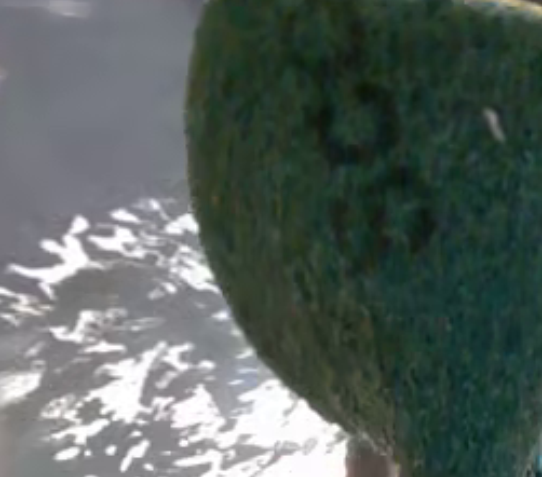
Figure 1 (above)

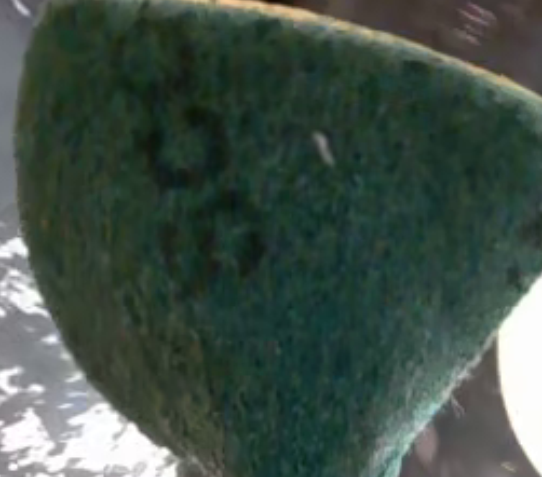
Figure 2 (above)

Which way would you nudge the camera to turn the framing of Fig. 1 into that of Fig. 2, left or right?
right

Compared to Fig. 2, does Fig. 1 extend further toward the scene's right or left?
left

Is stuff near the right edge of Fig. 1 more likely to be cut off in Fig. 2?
no

